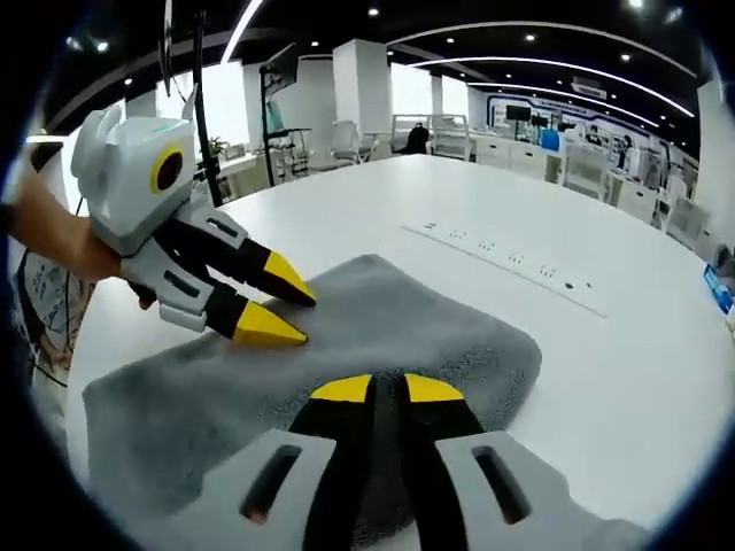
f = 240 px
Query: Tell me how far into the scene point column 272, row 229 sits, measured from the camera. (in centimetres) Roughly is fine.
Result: 37cm.
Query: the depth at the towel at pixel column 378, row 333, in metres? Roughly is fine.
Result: 0.17m.
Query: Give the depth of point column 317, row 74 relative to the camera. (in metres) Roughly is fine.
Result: 3.72m.
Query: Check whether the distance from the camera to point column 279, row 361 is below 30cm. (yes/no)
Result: Yes.
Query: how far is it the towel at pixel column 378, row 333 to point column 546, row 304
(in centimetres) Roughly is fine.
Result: 16cm.
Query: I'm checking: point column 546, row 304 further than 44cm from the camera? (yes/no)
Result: No.
